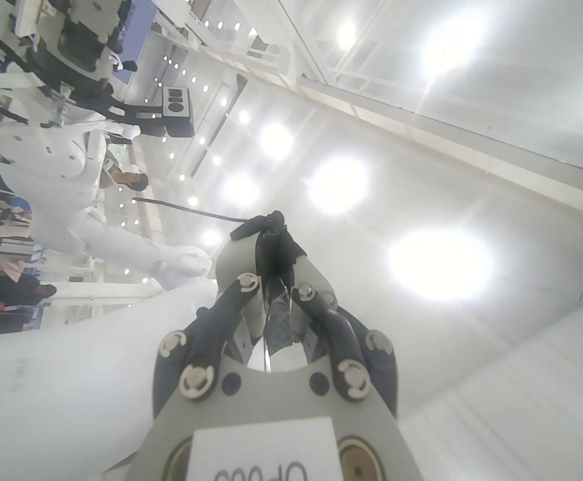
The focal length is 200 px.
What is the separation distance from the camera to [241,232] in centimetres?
12.6

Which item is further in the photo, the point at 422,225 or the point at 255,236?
the point at 422,225

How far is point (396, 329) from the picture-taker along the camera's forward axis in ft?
7.049

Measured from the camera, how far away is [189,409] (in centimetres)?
5.6

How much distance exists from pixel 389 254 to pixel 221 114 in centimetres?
566.1

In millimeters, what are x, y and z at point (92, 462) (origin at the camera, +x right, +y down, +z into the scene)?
(-227, 269, 245)

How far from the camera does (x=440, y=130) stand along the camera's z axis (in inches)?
73.66

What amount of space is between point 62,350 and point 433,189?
2.871 m

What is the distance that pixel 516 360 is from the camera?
1.416 meters

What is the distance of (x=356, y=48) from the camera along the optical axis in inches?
119.25

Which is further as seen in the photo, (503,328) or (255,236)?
(503,328)

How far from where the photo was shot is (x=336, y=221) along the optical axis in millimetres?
2926

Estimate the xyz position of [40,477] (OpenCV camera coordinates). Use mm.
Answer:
(-257, 256, 218)

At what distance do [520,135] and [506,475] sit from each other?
7.541 ft

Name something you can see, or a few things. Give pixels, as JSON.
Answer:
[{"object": "zip tie", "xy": [191, 210]}]

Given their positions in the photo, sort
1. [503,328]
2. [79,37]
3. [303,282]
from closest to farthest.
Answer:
[303,282], [79,37], [503,328]

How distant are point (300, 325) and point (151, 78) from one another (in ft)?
26.675

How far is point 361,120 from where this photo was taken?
2770 millimetres
